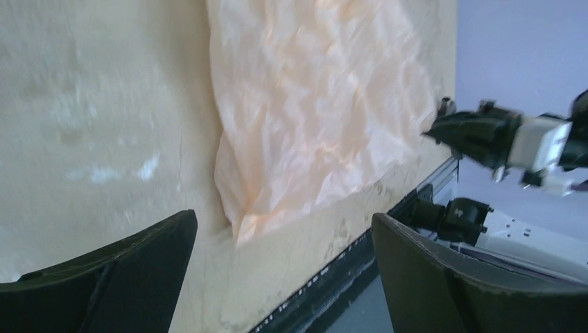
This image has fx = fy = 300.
How far away from the viewer does the spot at x=73, y=264 sit? Round it. Answer in a sentence.
Its depth is about 8 cm.

How far away from the viewer does the spot at x=418, y=307 sit? Round it. Answer in a sentence.
Its depth is about 9 cm.

How far away from the viewer does the spot at x=469, y=105 sit? Round it. Answer in a sentence.
Its depth is about 78 cm.

How far away from the viewer does the spot at x=111, y=111 sit? Round it. Answer in a sentence.
Its depth is about 24 cm.

How far away from the viewer does the spot at x=156, y=206 sit? Round it. Answer in a sentence.
Its depth is about 28 cm.

How far away from the viewer does the spot at x=145, y=51 sit? Round it. Answer in a sentence.
Its depth is about 25 cm.

What is the distance between the spot at x=145, y=51 and the spot at x=111, y=111, measured point to point? Round it. Answer in a sentence.
The distance is about 6 cm.

How far is the spot at x=272, y=19 from me, looking through this camera? Round it. Tell me briefly.
34 cm.

